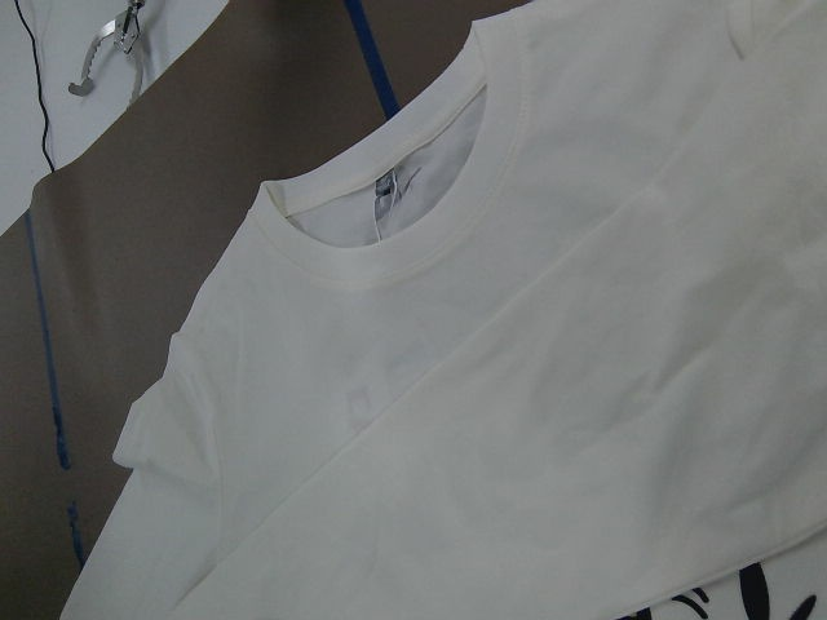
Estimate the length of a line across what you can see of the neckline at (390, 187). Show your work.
True span ≈ 17.5 cm
Edges: (294, 261), (524, 86)
Apparent span = √((524 − 294)² + (261 − 86)²) = 289 px
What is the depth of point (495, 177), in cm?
31.3
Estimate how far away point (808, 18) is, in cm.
24.4
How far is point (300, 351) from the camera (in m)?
0.374
